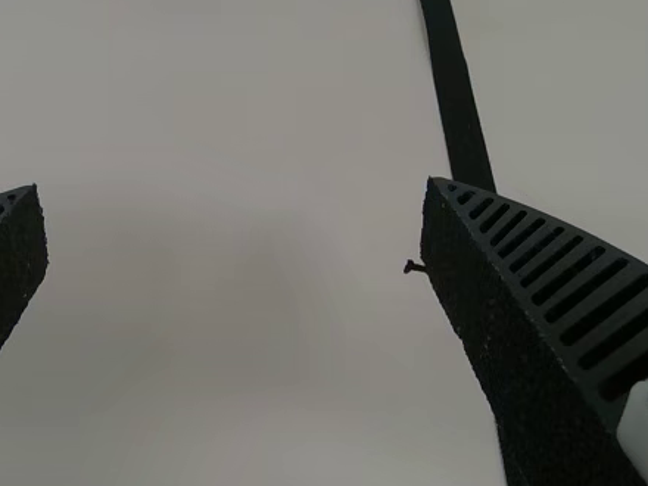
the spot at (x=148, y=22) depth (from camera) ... 42.2cm
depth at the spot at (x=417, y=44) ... 42.3cm
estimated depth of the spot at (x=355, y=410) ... 27.5cm
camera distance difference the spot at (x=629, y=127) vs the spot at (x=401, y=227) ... 5.5cm
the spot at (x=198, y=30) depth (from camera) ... 42.0cm
